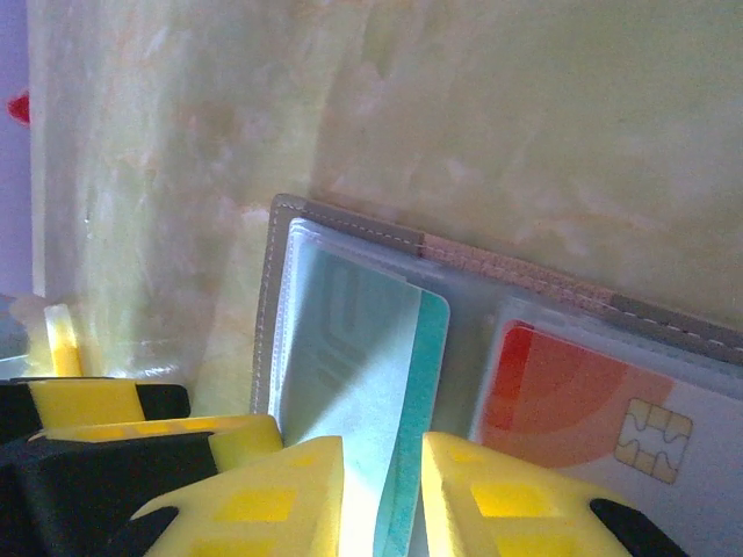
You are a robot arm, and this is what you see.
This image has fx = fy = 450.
gripper cam: up or down to line up with the card holder at (612, 389)?
Options: up | down
=> up
how much to nudge the hand left or right for the teal credit card at (360, 341)
Report lengths in millimeters. Roughly is fine.
=> left 5 mm
What's the depth to the teal credit card at (360, 341)?
Options: 117 mm | 80 mm
=> 117 mm
